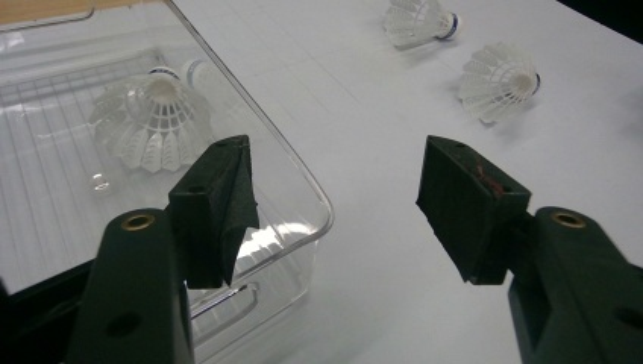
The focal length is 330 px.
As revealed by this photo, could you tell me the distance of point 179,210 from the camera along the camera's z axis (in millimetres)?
78

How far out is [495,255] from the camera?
0.08 metres
